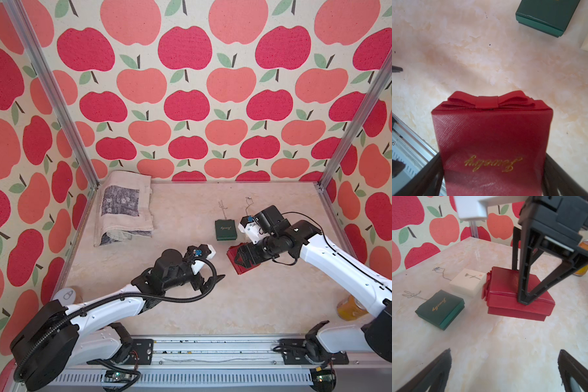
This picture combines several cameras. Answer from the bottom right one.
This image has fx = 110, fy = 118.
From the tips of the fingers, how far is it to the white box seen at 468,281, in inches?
~11.9 inches
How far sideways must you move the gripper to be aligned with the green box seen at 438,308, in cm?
Left 17.0 centimetres
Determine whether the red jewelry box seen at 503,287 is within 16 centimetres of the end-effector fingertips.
Yes
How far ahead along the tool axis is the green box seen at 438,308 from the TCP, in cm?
~17.2 centimetres
